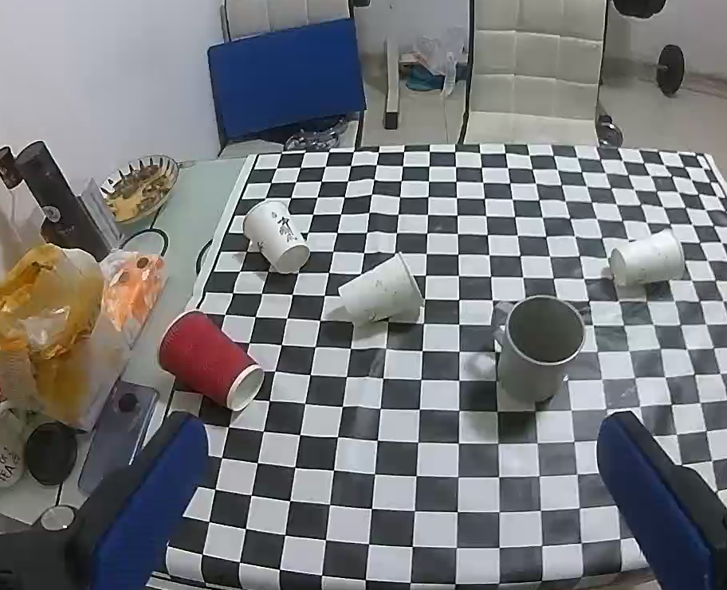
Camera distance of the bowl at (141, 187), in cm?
84.8
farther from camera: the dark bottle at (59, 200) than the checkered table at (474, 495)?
Yes
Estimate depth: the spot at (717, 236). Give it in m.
0.655
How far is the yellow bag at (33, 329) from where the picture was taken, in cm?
40.3
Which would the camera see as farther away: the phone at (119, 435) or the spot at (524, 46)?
spot at (524, 46)
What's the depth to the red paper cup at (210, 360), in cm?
54.2
